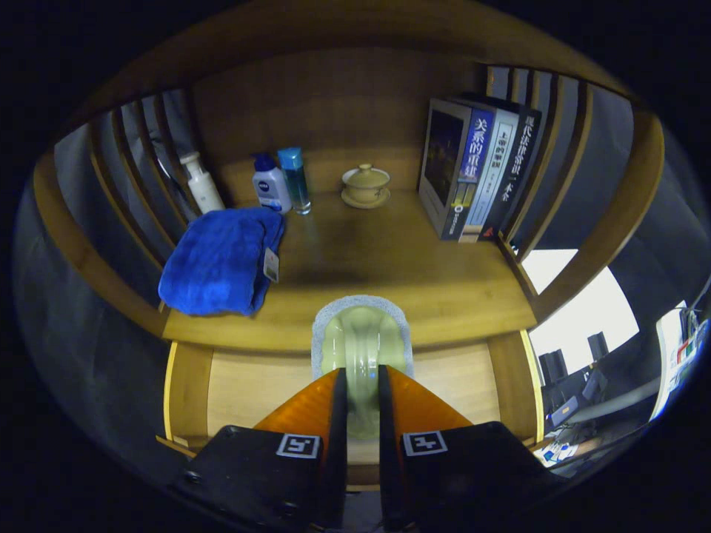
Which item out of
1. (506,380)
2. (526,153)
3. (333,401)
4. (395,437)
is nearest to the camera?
(395,437)

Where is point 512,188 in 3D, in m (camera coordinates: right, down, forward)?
(0.235, -0.139, 0.293)

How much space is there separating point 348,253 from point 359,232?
6.1 cm

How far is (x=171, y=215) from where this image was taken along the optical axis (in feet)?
1.066

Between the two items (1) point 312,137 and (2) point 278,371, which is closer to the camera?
(2) point 278,371

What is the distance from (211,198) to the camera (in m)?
0.396

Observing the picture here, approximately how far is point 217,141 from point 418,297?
20.80 inches

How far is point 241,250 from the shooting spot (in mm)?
301

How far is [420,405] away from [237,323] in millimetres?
288

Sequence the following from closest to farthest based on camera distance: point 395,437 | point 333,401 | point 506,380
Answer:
point 395,437
point 333,401
point 506,380

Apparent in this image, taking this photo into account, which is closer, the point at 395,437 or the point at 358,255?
the point at 395,437

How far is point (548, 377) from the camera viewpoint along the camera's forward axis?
1.012 ft

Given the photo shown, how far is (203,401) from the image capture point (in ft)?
0.994

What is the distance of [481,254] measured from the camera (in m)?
0.365

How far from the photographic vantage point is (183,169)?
0.332 m

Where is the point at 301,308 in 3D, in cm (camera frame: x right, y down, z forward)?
(-7.3, 6.4, 31.7)

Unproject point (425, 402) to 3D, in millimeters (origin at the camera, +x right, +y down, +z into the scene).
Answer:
(32, 71, 91)

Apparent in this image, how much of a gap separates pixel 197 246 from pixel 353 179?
0.307m

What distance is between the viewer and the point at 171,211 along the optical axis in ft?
1.061

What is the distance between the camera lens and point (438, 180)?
0.374m

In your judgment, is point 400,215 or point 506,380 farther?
point 400,215

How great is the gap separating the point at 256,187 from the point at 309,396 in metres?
0.443

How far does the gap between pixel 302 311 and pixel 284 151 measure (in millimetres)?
300
